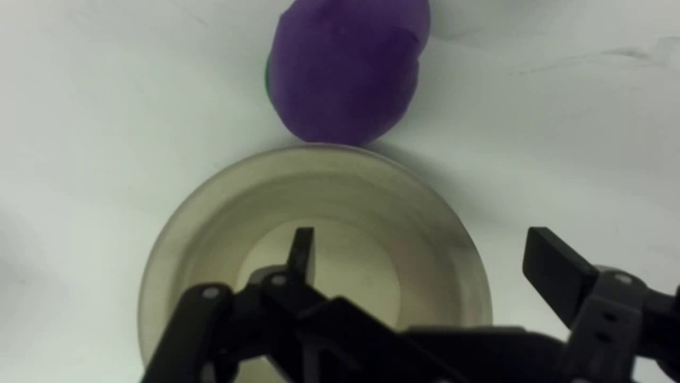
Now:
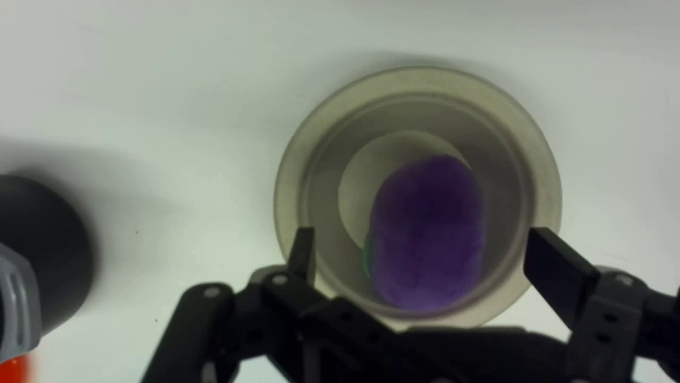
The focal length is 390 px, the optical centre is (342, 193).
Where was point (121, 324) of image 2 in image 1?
out of view
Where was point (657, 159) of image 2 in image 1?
hidden
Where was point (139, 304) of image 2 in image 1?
out of view
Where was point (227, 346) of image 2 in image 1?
on the gripper
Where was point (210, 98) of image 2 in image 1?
[106, 153]
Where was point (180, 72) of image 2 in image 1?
[76, 118]
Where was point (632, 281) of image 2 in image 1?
on the gripper
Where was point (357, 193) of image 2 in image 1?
hidden
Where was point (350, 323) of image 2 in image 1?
on the gripper
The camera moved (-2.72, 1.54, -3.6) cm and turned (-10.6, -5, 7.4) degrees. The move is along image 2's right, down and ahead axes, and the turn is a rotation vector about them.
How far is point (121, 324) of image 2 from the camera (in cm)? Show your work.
Match in image 1: out of view, so can't triangulate
Depth ≈ 28.1 cm
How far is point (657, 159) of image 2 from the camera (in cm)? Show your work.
Match in image 1: hidden, so can't triangulate
Depth ≈ 24.0 cm
